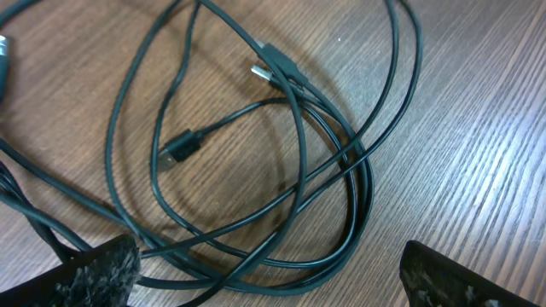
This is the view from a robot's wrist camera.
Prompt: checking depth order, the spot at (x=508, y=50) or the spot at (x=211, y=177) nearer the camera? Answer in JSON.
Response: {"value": "spot at (x=211, y=177)"}

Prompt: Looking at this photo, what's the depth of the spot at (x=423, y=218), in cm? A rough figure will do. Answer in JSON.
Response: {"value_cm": 17}

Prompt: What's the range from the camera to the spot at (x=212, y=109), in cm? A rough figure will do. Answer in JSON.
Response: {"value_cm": 17}

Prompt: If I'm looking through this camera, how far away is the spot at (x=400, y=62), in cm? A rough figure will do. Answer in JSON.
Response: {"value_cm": 20}

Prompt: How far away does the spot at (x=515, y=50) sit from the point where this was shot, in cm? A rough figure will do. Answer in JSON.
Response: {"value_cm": 22}

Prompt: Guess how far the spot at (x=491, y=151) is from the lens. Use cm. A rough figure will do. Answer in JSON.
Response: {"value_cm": 19}

